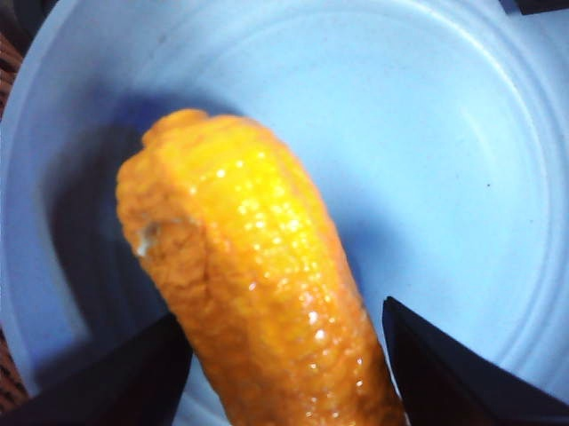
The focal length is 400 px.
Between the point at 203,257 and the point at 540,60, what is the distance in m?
0.146

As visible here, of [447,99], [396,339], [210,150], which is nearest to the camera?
[210,150]

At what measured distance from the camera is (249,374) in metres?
0.092

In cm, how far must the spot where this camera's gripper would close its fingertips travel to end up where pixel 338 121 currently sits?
6.6

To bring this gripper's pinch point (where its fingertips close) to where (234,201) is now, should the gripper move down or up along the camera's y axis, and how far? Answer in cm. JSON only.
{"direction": "up", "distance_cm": 3.2}

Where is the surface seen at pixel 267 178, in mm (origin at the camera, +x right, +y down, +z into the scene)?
(-5, -8, 90)

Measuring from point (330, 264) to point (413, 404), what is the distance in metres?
0.041

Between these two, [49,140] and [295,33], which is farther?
[295,33]

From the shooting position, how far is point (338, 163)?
0.141 m

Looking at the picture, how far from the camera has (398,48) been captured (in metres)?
0.141

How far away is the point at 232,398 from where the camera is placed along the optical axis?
0.095 metres

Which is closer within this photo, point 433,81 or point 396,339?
point 396,339

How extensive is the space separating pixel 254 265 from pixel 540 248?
132 millimetres

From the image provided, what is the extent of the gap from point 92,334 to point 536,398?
107 mm

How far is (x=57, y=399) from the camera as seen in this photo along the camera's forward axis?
7.3cm

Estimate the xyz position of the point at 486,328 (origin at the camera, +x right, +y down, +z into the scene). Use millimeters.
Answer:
(77, 46, 161)

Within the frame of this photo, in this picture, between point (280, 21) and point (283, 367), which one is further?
point (280, 21)

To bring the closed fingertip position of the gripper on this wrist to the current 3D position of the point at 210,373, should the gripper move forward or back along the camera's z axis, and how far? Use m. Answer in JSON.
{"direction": "back", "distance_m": 0.027}

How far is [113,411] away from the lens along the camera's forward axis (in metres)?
0.076

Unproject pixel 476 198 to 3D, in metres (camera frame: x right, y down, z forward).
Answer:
(0.071, -0.006, 0.157)

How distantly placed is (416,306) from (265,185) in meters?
0.093

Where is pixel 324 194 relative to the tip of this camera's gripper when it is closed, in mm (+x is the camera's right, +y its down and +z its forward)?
(11, -36, 18)

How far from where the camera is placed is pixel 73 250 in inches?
4.40

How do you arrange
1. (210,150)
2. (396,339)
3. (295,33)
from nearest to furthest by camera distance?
(210,150) < (396,339) < (295,33)

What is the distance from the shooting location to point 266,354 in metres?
0.089

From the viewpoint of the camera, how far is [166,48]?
0.115 m
